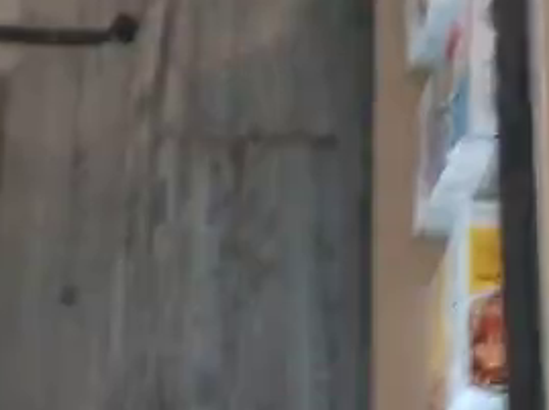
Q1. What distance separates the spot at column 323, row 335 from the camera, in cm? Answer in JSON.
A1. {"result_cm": 110.6}

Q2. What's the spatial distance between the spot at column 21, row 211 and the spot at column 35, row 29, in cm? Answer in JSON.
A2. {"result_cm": 19.8}

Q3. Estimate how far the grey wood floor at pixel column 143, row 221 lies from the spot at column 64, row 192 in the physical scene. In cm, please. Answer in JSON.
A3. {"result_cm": 8.2}

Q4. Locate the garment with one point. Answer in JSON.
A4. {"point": null}

